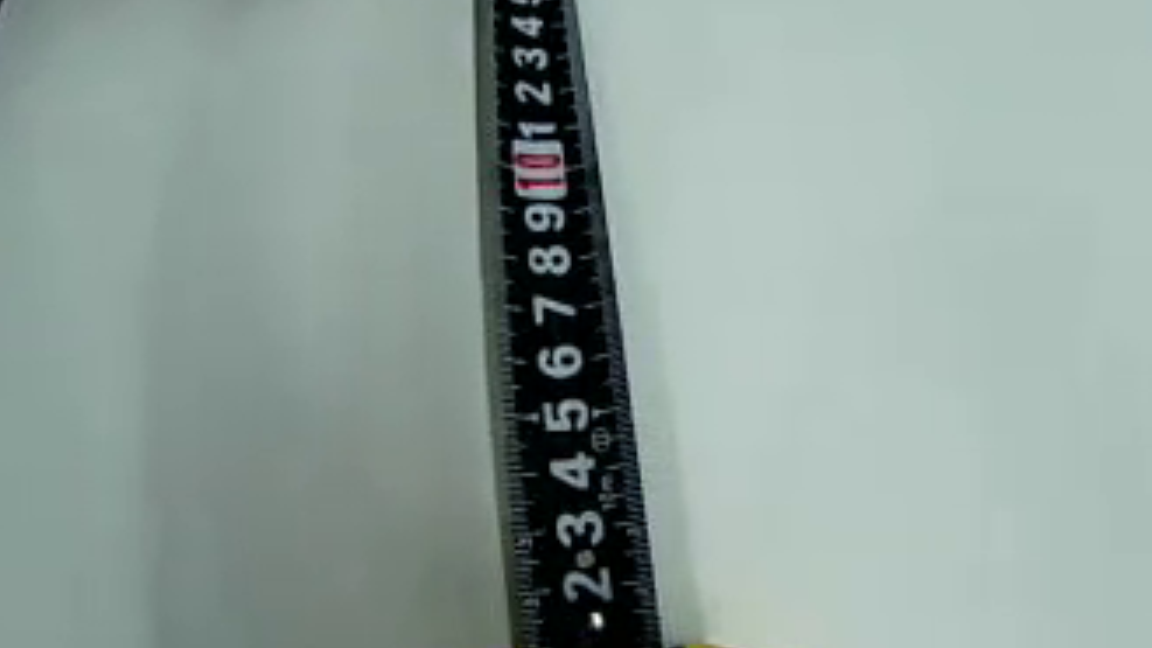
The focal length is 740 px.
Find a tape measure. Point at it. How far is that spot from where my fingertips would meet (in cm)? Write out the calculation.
Where the fingertips would meet: at (631, 643), depth ≈ 12.5 cm
Tape measure: at (579, 562), depth ≈ 11.3 cm
Forward = object depth - fingertip depth = 11.3 - 12.5 = -1.2 cm
Right of the fingertips ≈ -0.9 cm
Down from the fingertips ≈ -2.1 cm
Distance = √(forward² + right² + down²) = √((-1.2)² + (-0.9)² + (-2.1)²) = 2.6 cm
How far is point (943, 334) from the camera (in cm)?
14.2
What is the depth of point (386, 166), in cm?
16.1
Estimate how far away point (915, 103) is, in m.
0.161
